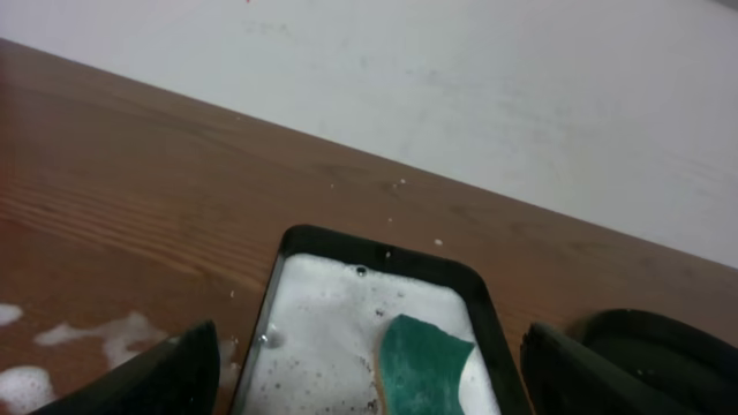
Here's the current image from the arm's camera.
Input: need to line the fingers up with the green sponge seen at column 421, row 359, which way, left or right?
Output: right
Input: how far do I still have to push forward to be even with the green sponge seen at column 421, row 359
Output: approx. 4.6 in
